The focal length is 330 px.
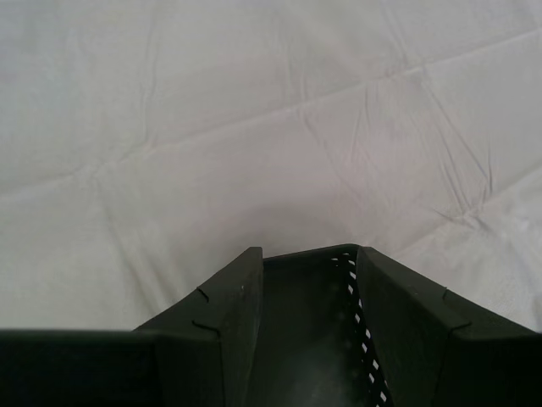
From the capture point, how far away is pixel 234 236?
273 mm

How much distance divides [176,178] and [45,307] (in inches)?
5.11

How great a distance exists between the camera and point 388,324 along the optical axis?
0.266 ft

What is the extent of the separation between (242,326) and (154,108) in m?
0.261

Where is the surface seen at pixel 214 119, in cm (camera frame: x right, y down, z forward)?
(-5.7, -7.9, 29.9)

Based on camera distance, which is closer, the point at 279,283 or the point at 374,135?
the point at 279,283

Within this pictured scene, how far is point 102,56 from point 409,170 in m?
0.304

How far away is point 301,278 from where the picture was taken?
10.79 inches

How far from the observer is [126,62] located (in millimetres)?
292

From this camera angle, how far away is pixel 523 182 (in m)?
0.364

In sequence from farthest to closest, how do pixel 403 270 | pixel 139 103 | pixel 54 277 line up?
pixel 139 103 > pixel 54 277 > pixel 403 270

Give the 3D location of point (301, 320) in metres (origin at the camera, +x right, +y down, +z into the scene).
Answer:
(0.019, 0.091, 0.265)

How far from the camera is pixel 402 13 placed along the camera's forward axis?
39.1 centimetres

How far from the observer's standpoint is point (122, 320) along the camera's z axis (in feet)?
0.777

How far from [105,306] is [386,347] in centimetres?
21.8

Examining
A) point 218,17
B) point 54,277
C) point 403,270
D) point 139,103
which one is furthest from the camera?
point 218,17

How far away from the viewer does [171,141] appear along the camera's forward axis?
0.283 metres

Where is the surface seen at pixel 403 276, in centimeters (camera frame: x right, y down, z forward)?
(3.1, 1.7, 8.1)

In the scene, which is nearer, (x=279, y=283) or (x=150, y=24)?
(x=279, y=283)

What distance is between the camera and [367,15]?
377 millimetres

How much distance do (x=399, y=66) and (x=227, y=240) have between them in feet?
0.891

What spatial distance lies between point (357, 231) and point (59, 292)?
0.240m

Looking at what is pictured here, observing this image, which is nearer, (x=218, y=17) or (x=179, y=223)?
(x=179, y=223)
